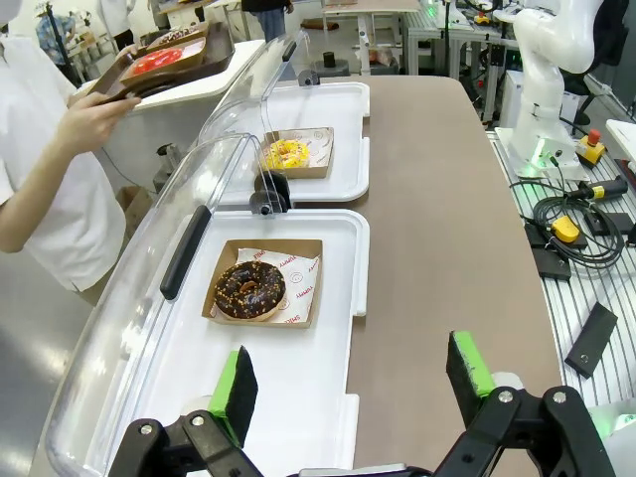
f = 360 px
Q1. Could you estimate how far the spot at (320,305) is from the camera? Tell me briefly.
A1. Around 45.7 cm.

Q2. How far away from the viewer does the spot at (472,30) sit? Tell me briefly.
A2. Maybe 182.6 cm.

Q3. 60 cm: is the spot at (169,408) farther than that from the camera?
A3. no

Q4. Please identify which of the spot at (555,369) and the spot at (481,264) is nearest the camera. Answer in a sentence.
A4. The spot at (555,369) is closer to the camera.

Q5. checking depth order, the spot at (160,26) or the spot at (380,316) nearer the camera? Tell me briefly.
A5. The spot at (380,316), it seems.

